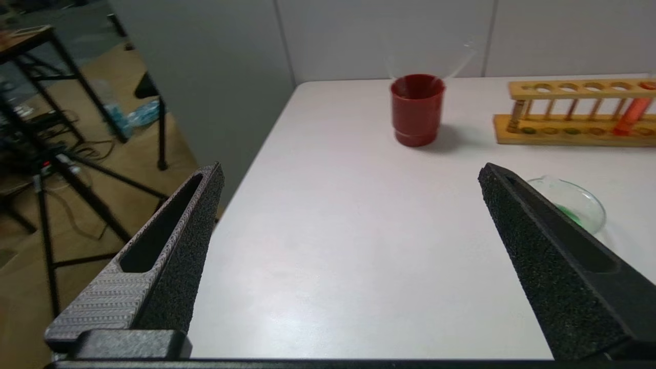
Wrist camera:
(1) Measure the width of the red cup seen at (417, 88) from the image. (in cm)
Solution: 7.1 cm
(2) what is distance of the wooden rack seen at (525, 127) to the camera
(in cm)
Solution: 51.0 cm
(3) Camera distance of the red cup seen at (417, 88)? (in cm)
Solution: 53.8 cm
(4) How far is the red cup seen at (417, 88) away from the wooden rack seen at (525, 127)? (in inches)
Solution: 6.9 in
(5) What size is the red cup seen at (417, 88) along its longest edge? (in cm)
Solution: 11.5 cm
